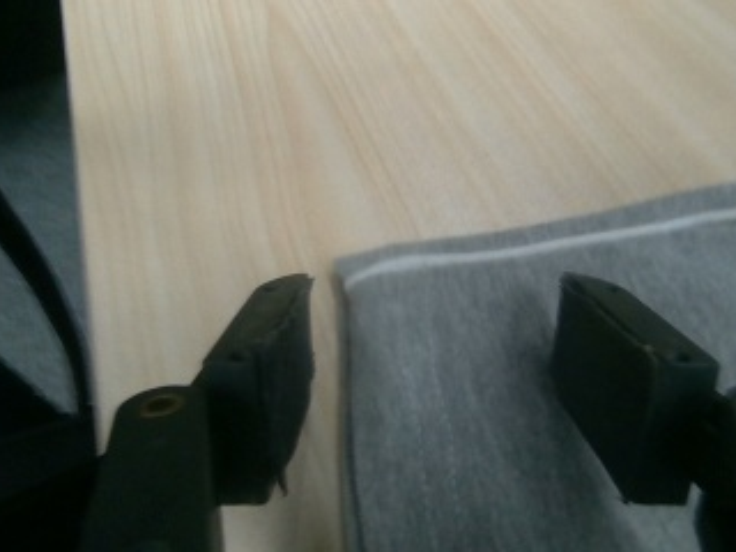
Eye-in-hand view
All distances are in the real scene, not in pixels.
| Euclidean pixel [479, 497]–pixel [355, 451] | 2.7 cm. |
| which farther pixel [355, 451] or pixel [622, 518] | Pixel [355, 451]. |
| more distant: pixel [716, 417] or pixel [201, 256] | Pixel [201, 256]. |
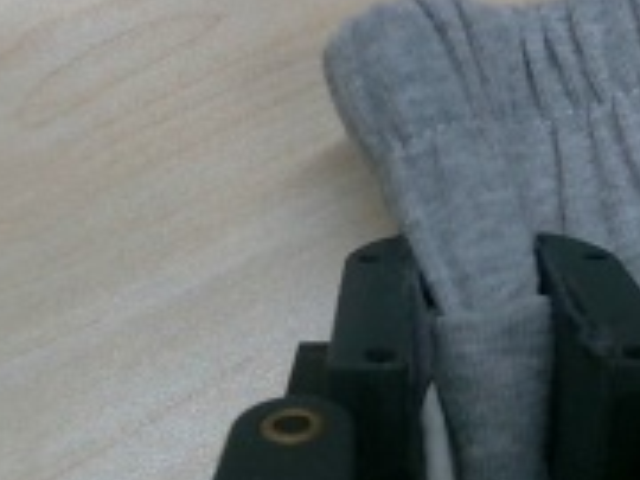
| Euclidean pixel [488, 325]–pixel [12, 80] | 9.3 cm. |
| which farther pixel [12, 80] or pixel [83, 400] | Pixel [12, 80]. |
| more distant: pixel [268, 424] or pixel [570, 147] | Pixel [570, 147]. |
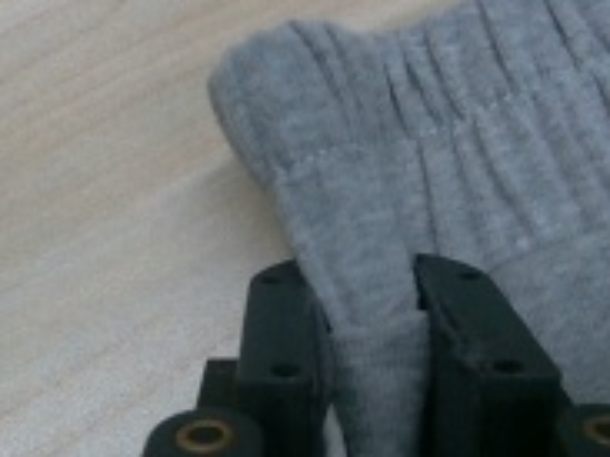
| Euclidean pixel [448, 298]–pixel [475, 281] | 0.5 cm. |
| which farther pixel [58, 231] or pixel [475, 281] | Pixel [58, 231]. |
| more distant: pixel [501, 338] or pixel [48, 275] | Pixel [48, 275]. |
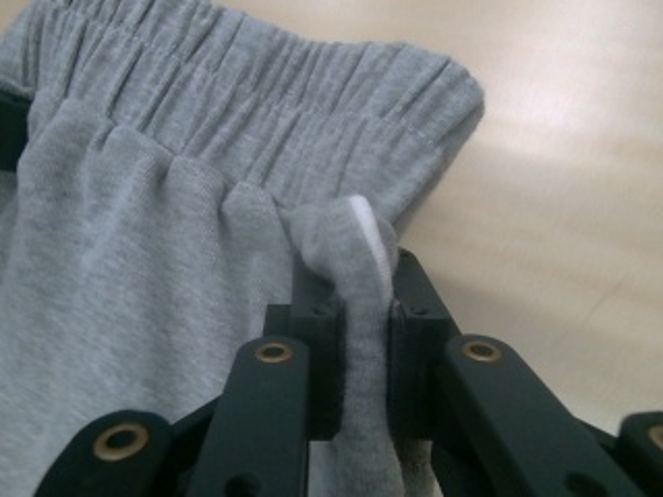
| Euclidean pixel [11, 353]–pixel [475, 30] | 23.5 cm. |
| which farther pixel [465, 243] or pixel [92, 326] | Pixel [465, 243]. |
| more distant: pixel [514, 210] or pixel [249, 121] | Pixel [514, 210]. |
